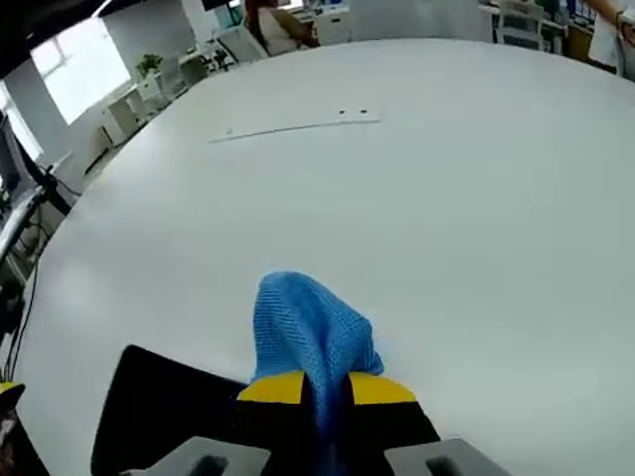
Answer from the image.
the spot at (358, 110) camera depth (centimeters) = 40.1
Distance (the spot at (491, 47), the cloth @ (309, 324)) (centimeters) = 97.0
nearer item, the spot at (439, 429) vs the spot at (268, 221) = spot at (439, 429)
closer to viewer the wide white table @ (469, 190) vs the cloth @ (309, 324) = cloth
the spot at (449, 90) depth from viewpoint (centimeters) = 40.6
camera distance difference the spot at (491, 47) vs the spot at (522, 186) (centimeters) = 36.7
